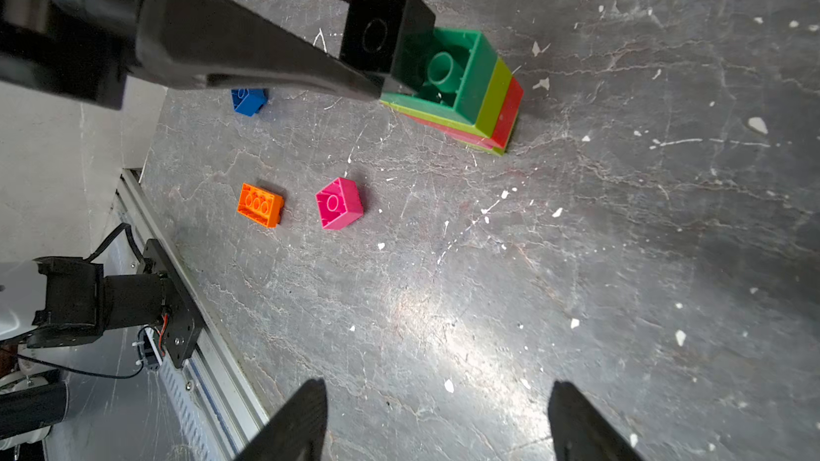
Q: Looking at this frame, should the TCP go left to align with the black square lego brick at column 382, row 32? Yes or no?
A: Yes.
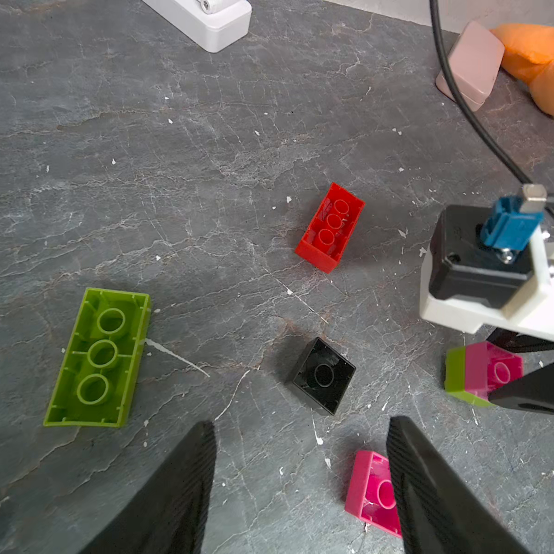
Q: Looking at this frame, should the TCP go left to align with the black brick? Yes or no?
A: No.
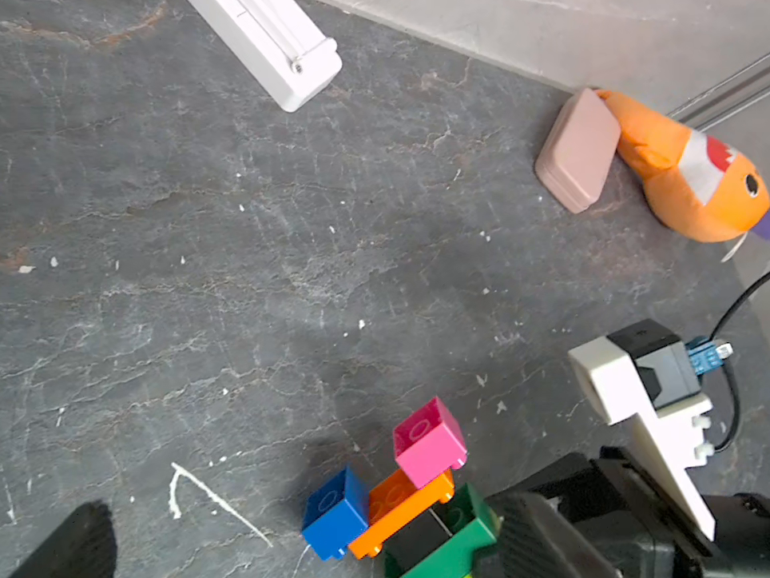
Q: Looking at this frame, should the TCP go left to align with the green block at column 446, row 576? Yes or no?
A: No.
